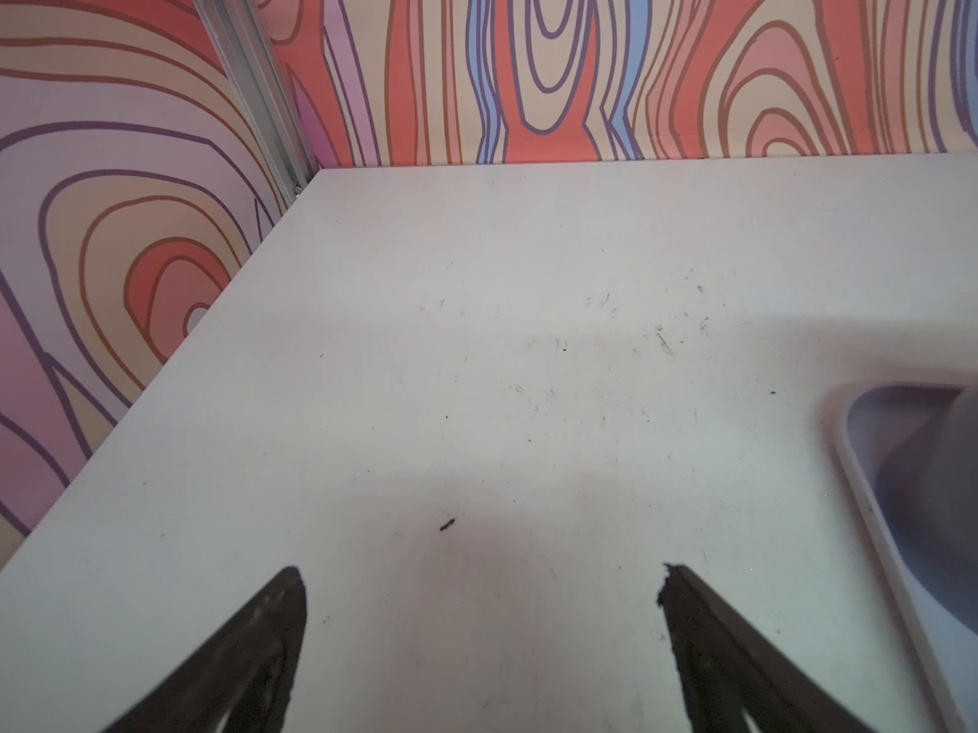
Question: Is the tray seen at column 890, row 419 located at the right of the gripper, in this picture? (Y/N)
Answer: Y

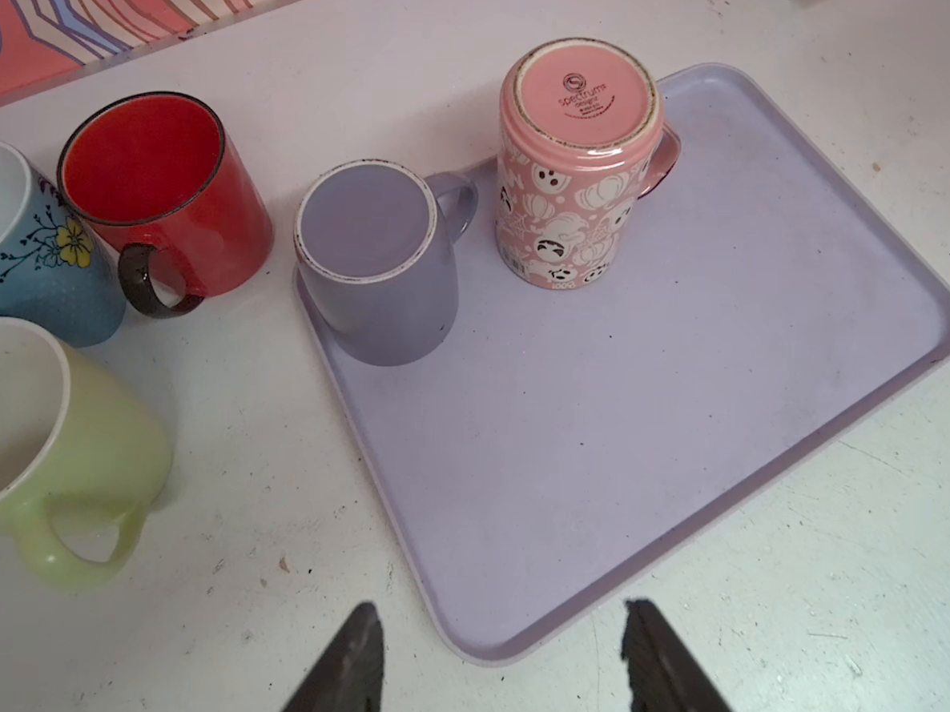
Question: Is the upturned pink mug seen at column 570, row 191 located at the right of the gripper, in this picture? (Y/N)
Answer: Y

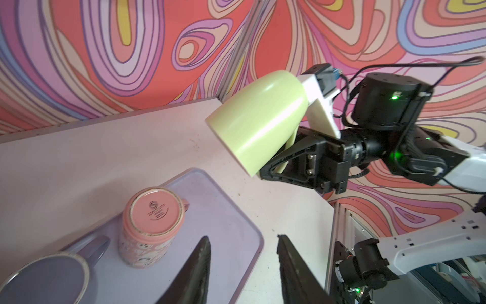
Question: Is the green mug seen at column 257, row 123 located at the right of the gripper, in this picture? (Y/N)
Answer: Y

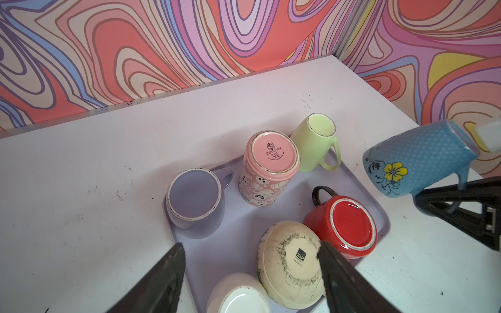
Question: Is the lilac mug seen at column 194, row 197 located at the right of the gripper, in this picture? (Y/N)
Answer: N

